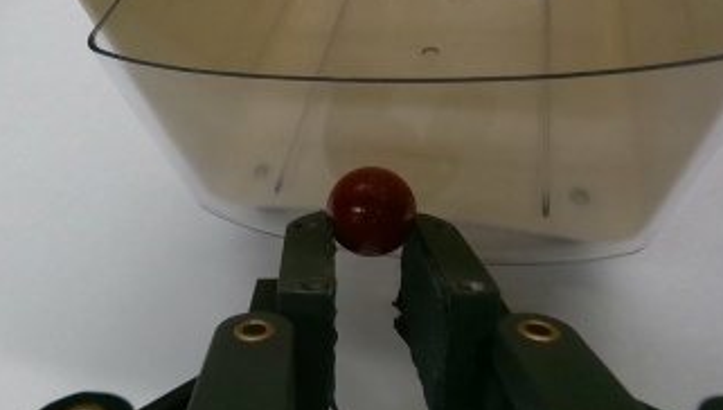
1. How far off is point 109,95 from whoever took this picture in m? A rough figure will do.
Roughly 0.22 m.
2. how far is point 109,224 from point 679,208 in real life
I need it in m. A rough figure will do.
roughly 0.19 m
3. What's the camera's distance to point 176,194 in m? A rough figure will do.
0.18 m, roughly.
4. In this picture, how far from the camera is point 109,224 in m? A rough figure will do.
Close to 0.18 m.
